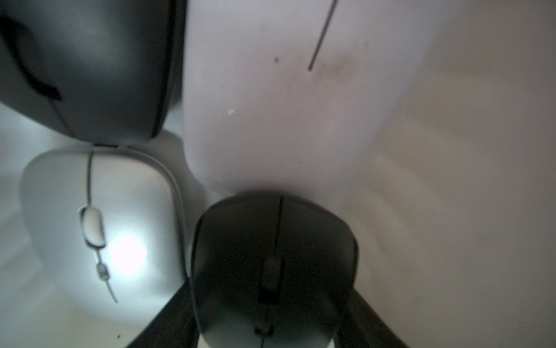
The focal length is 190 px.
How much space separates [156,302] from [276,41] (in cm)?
10.4

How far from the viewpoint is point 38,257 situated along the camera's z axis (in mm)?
77

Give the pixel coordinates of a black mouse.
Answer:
[273, 247]

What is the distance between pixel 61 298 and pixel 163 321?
7.2 centimetres

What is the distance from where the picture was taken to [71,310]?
0.322ft

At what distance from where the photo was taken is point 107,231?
0.07 metres

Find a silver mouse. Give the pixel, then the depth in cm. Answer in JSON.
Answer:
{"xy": [99, 229], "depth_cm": 6.7}

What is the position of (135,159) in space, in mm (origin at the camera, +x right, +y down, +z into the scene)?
(-42, -3, 63)

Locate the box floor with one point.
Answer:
(196, 196)

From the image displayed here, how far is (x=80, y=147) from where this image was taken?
64 millimetres

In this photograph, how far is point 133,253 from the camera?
0.234 ft

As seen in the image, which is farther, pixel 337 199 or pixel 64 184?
pixel 337 199

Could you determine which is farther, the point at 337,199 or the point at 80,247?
the point at 337,199

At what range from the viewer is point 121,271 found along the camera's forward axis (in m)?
0.07

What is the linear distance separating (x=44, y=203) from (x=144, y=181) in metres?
0.04

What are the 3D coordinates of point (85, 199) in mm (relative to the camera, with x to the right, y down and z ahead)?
(-59, 9, 64)

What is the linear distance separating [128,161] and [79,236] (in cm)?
3.3

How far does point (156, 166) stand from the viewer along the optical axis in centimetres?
6.6

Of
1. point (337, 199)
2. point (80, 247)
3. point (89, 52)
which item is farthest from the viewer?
point (337, 199)

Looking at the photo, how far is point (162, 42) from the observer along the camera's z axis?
0.155 ft
